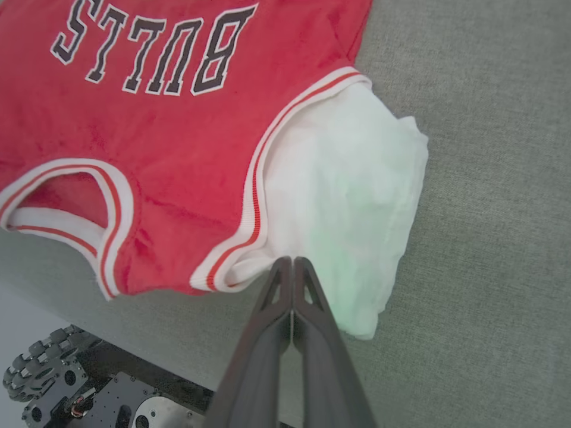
Camera distance of the spot at (411,57)?
Answer: I'd say 18.1 cm.
Now determine: the spot at (196,33) or the spot at (355,124), which is farther from the camera?
Answer: I think the spot at (196,33).
Do you think the spot at (372,115) or the spot at (437,49) is closer to the camera?
Answer: Pretty sure it's the spot at (372,115).
How far back from the lens is the spot at (555,222)?
Answer: 15.8 cm.
Distance of the spot at (198,172) from the lens?
Answer: About 18.2 cm.
